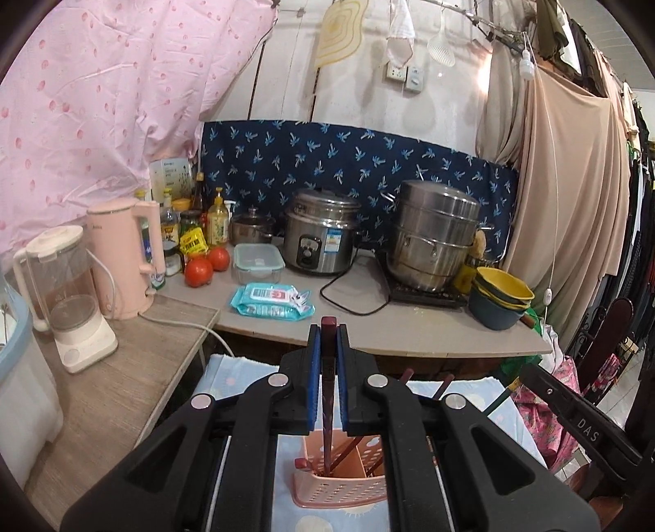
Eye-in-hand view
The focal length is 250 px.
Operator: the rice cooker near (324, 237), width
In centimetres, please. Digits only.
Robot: 22.1
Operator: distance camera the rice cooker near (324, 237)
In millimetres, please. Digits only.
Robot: 758
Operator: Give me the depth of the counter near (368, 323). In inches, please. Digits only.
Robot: 24.8
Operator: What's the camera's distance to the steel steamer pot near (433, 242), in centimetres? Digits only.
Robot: 66.5
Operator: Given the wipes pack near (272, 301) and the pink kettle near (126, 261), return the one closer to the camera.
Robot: pink kettle
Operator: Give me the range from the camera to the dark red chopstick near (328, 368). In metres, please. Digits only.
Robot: 0.120
